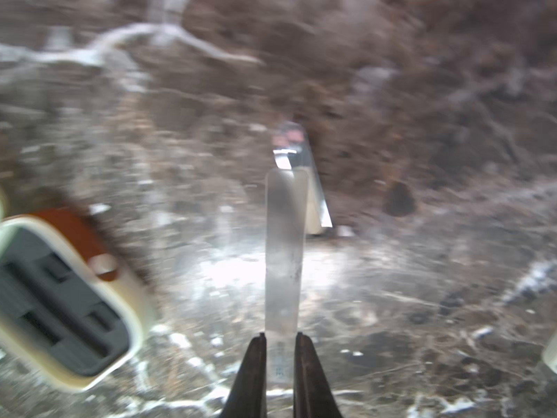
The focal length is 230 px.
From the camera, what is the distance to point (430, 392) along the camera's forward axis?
14.9 cm

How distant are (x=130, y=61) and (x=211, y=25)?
0.046 meters

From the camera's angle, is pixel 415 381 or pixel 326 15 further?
pixel 415 381

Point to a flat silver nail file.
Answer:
(283, 253)

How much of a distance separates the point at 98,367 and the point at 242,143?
7.42 inches

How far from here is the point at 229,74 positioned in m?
0.114

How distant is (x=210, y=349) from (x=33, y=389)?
196mm

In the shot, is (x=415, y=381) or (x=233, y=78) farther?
(x=415, y=381)

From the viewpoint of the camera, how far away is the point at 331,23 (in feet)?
0.337

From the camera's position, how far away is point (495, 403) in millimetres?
144

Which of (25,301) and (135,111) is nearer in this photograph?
(135,111)

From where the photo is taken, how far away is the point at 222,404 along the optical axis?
18.1 cm

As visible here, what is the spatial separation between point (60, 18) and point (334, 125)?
0.475ft

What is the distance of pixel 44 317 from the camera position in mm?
165

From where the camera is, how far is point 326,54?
10.6cm

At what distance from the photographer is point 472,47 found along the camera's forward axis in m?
0.098

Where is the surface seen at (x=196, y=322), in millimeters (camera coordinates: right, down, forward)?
(-57, 74, 162)

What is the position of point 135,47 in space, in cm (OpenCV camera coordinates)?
(-7.1, -7.4, 11.7)
